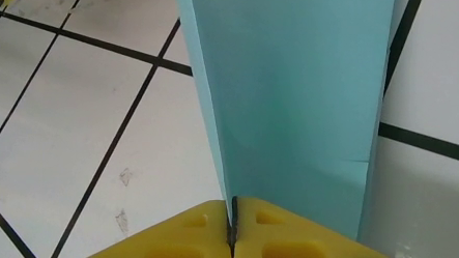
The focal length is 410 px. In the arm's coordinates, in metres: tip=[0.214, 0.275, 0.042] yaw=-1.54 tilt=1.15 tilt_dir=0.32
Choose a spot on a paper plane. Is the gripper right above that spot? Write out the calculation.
Paper plane: at (293, 67)
Going straight down, the gripper lands at: (296, 247)
Error right in the picture: about 0.008 m
Error up in the picture: about 0.055 m
Picture right, in the arm's axes = (cos(yaw), sin(yaw)) = (cos(-1.54), sin(-1.54)) = (0.031, -1.000)
Picture up, in the arm's axes = (-sin(yaw), cos(yaw)) = (1.000, 0.031)
Move = error right * picture right + error up * picture up = 0.008 * (0.031, -1.000) + 0.055 * (1.000, 0.031) = (0.055, -0.006) m
Target = tip + move = (0.214, 0.275) + (0.055, -0.006) = (0.269, 0.269) m
Length of the move = sqrt(0.055^2 + (-0.006)^2) = 0.055 m
Lined up (within 0.02 m)? 0.055 >= 0.02, so no
